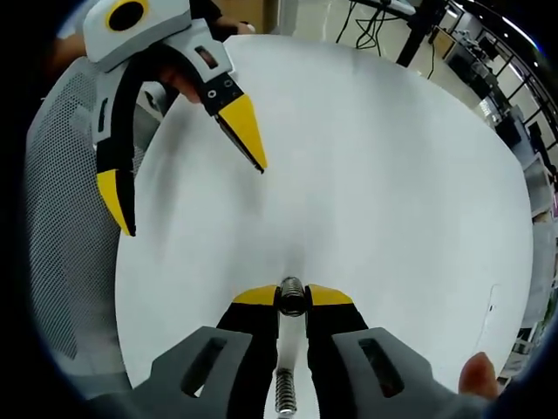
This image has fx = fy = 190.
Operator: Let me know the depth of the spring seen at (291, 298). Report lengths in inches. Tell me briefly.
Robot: Approximately 3.9 inches.
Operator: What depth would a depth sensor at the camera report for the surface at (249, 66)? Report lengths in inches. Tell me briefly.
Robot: 8.6 inches.
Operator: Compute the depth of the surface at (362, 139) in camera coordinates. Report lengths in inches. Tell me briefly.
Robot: Somewhere near 7.3 inches.
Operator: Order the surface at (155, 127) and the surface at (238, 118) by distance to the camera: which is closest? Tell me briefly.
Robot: The surface at (238, 118), I think.
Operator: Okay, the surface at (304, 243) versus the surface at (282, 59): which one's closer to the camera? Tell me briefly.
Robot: The surface at (304, 243), I think.
